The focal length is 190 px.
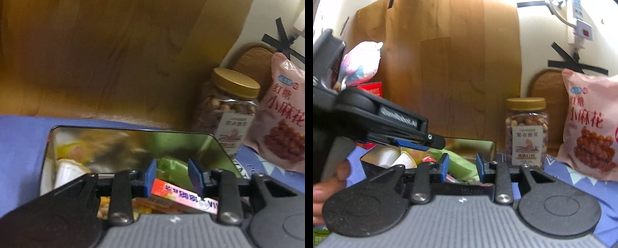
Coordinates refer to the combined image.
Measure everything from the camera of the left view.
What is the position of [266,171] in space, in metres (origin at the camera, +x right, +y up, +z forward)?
(0.230, -0.101, 0.319)

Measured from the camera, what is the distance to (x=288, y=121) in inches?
12.29

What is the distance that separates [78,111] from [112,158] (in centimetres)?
15.6

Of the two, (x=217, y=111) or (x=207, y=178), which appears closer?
(x=207, y=178)

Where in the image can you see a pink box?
(182,194)

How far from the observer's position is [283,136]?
326 millimetres

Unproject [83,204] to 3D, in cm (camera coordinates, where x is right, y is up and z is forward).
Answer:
(-3.0, -3.3, 6.9)

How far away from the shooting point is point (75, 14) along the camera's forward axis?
21.9cm

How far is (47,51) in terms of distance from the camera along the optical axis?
24.6 cm

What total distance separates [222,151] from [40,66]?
0.310 meters

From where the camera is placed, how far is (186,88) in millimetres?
345

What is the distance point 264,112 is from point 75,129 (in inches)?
14.49

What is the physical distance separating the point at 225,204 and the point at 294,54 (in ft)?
1.516

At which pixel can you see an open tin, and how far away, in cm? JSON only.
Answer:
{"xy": [130, 133], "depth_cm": 21.0}

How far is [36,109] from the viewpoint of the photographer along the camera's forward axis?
11.68 inches

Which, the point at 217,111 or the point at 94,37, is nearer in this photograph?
the point at 94,37

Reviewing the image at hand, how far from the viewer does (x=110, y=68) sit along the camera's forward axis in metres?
0.291

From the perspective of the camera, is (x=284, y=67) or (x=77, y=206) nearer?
(x=77, y=206)

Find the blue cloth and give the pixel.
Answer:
(7,151)

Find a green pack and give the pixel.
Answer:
(172, 167)

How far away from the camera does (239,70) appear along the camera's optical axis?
0.331 metres
